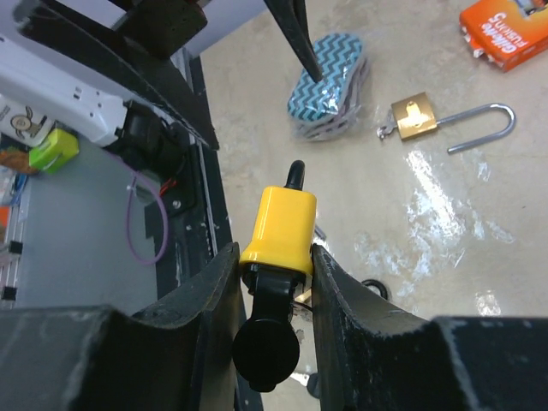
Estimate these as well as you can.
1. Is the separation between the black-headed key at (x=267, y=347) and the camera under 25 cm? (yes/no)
Yes.
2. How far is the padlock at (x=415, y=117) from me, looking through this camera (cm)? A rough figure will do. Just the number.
43
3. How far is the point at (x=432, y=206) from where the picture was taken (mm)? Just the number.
400
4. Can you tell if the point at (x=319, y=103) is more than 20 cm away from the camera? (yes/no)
Yes.
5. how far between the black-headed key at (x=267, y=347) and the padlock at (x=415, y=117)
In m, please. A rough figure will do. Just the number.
0.40
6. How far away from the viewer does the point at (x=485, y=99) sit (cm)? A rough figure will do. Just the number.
41
